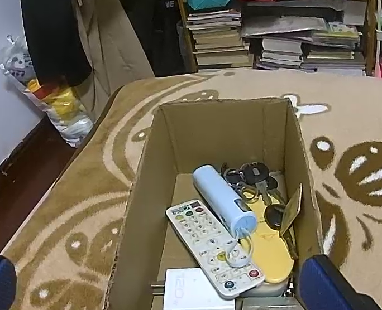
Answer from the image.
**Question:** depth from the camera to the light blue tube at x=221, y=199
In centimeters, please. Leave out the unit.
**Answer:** 34.2

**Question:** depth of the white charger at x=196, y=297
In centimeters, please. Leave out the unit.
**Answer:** 28.3

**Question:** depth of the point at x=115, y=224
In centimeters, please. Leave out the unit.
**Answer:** 41.9

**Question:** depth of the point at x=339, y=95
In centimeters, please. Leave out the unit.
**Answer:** 53.3

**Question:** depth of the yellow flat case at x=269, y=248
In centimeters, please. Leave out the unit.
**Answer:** 30.5

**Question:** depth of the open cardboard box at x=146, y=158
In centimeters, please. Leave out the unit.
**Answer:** 31.6

